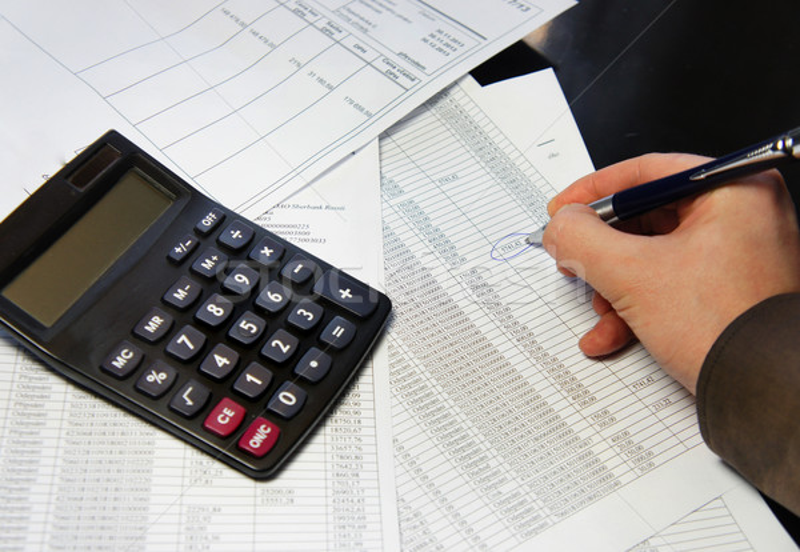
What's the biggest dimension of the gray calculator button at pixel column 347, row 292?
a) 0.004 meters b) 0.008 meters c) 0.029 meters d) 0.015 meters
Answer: c
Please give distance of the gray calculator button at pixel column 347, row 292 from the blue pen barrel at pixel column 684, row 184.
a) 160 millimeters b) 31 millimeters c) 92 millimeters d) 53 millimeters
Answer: a
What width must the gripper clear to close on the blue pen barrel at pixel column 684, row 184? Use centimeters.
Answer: 1.1 centimeters
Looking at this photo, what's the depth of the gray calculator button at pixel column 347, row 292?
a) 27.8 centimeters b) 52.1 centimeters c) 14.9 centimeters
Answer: b
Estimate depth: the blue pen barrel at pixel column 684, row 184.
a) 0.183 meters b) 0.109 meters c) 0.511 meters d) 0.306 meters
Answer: c
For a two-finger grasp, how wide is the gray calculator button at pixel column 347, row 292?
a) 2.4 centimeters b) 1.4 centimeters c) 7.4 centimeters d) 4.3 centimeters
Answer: b
